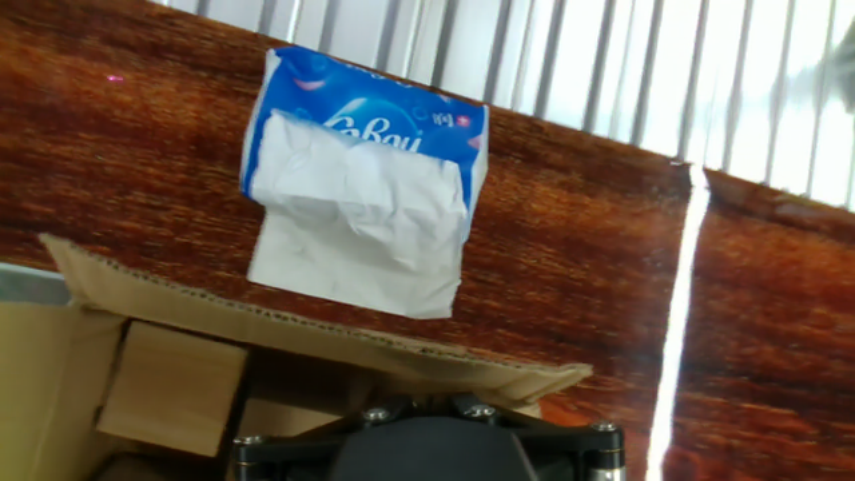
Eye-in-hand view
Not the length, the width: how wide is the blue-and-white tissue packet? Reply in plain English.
My estimate is 14.1cm.
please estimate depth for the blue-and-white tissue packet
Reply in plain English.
Around 36.5cm.
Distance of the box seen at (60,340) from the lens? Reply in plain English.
The depth is 24.4cm.
